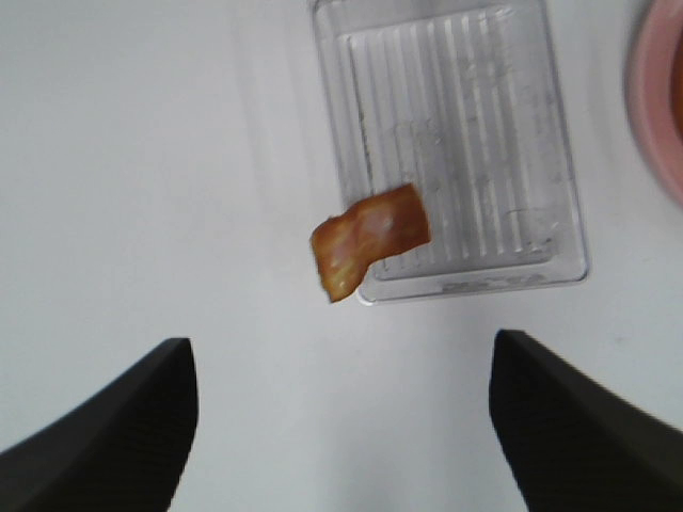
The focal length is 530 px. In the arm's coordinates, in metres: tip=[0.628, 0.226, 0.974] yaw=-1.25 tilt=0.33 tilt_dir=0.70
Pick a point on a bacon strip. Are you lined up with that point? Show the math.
Bacon strip: at (382, 226)
Where the gripper would land: (375, 261)
Error right in the picture ≈ 0.003 m
Error up in the picture ≈ 0.023 m
Picture right, in the arm's axes = (cos(yaw), sin(yaw)) = (cos(-1.25), sin(-1.25)) = (0.315, -0.949)
Picture up, in the arm's axes = (-sin(yaw), cos(yaw)) = (0.949, 0.315)
Move = error right · picture right + error up · picture up = 0.003 · (0.315, -0.949) + 0.023 · (0.949, 0.315) = (0.023, 0.004) m
New position = tip + move = (0.628, 0.226) + (0.023, 0.004) = (0.651, 0.230) m
Length of the move = √(0.023² + 0.004²) = 0.023 m
Lined up (within 0.02 m)? 0.023 ≥ 0.02, so no
